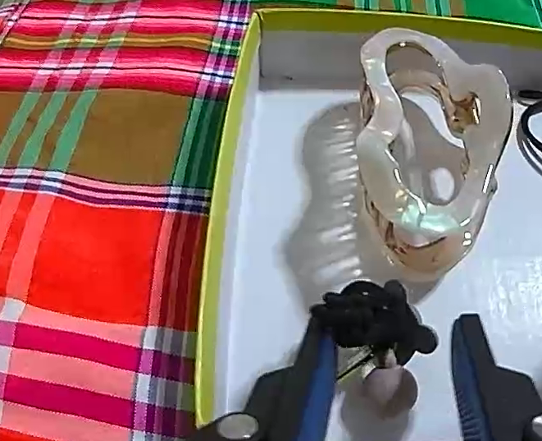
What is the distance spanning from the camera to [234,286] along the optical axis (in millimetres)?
158

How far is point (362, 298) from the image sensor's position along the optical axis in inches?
4.68

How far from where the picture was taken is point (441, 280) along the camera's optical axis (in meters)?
0.154

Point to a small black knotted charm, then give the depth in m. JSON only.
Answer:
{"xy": [371, 314], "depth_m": 0.116}

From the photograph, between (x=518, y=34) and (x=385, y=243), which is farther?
(x=518, y=34)

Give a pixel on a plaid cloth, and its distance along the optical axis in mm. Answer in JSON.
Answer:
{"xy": [55, 227], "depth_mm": 168}

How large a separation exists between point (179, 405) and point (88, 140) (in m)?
0.107

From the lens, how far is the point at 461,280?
0.154 metres

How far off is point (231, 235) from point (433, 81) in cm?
8.8

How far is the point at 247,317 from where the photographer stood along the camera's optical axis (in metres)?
0.152

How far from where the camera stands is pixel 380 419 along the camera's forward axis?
0.435 ft

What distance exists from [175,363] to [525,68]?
0.582 ft

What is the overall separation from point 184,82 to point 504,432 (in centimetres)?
17.9

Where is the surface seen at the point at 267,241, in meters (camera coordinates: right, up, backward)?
(-0.001, -0.007, -0.166)

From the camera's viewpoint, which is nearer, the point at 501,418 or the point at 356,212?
the point at 501,418

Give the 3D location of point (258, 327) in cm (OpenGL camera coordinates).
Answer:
(-0.4, -3.2, -15.0)

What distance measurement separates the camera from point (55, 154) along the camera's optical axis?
0.610ft

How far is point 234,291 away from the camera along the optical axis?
0.157 metres

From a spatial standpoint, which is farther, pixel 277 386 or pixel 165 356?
pixel 165 356
